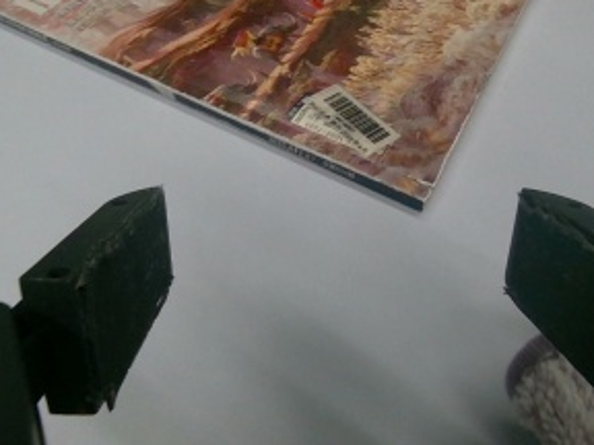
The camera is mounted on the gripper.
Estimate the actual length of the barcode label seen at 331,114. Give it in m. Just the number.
0.041
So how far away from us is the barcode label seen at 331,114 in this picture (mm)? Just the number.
183
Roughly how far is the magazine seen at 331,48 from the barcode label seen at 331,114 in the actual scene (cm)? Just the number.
4.5
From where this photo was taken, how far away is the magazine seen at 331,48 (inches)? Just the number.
8.3
